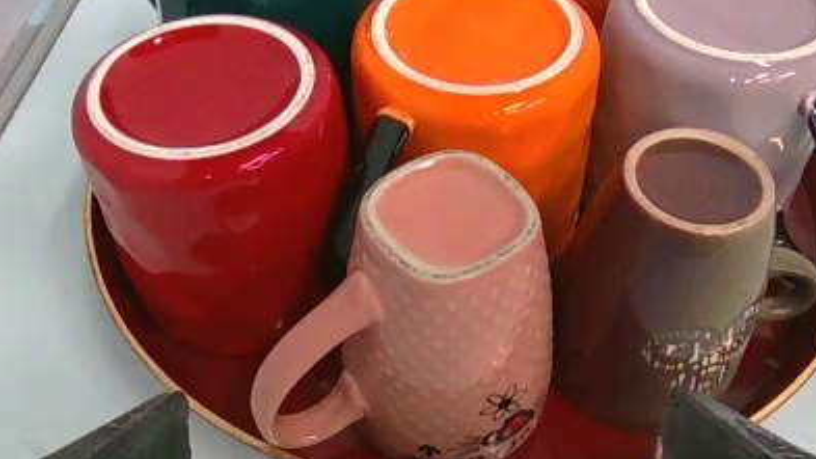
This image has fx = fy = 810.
> Which is closer to the hand's fingertips, the orange mug at <478, 61> or the red plate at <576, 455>?
(1) the red plate
(2) the orange mug
1
> Which is closer to the hand's fingertips, the brown mug at <671, 260> or the black handle at <391, 133>?
(1) the black handle
(2) the brown mug
2
